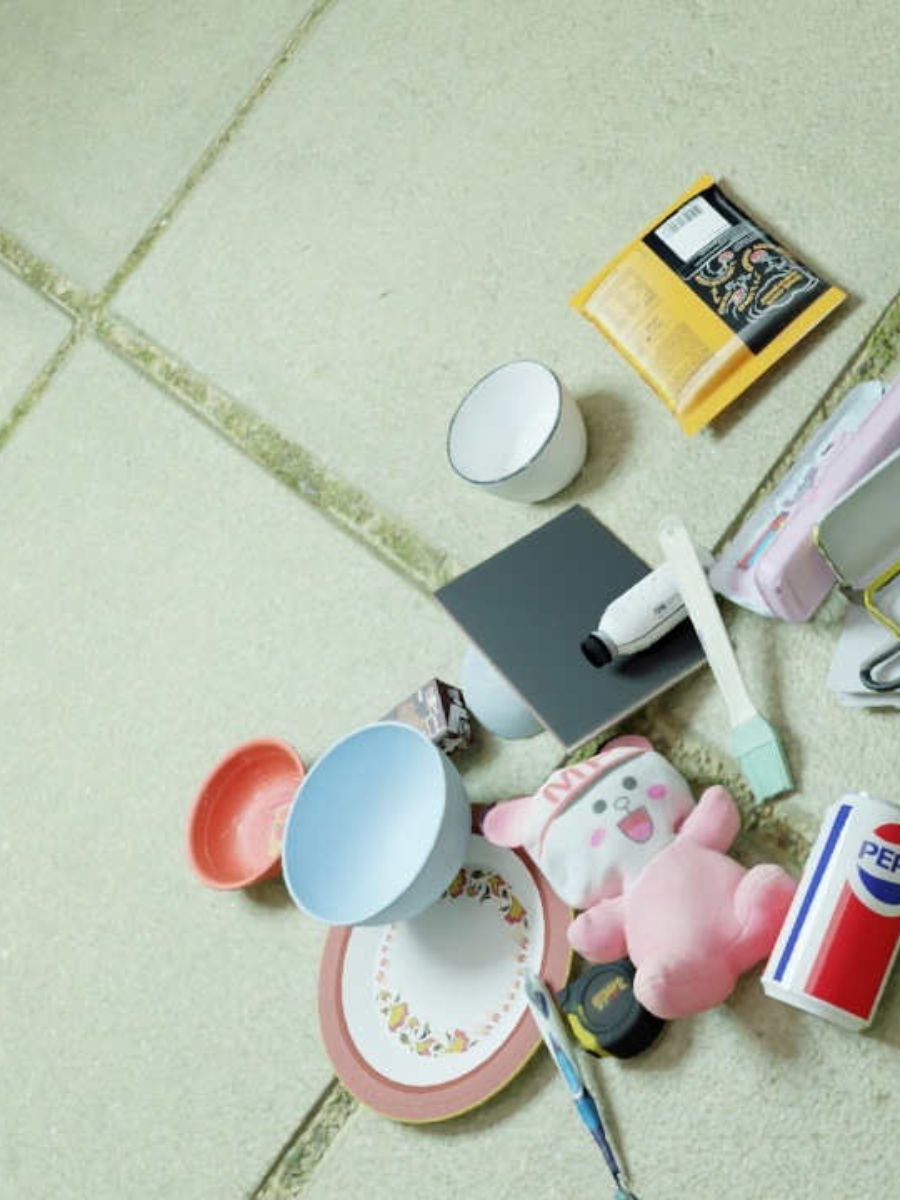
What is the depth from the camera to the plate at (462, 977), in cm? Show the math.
Opposite edges: (332, 1066), (569, 910)
Actual size across the view ≈ 20.4 cm
Apparent size = √((569 - 332)² + (1066 - 910)²) = 284 px
Focal length ≈ 1530 px
Depth = focal length · actual size / apparent size = 1530 · 20.4 / 284 = 109.9 cm
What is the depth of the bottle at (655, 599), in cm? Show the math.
Opposite edges: (587, 660), (712, 558)
Actual size across the view ≈ 11.6 cm
Apparent size = √((712 - 587)² + (660 - 558)²) = 161 px
Depth = focal length · actual size / apparent size = 1530 · 11.6 / 161 = 110.2 cm
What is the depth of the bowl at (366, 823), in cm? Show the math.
Opposite edges: (376, 722), (376, 926)
Actual size across the view ≈ 14.8 cm
Apparent size = 926 - 722 = 204 px
Depth = focal length · actual size / apparent size = 1530 · 14.8 / 204 = 111.0 cm
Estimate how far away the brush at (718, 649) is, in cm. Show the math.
Opposite edges: (662, 522), (778, 797)
Actual size across the view ≈ 20.7 cm
Apparent size = √((778 - 662)² + (797 - 522)²) = 298 px
Depth = focal length · actual size / apparent size = 1530 · 20.7 / 298 = 106.3 cm
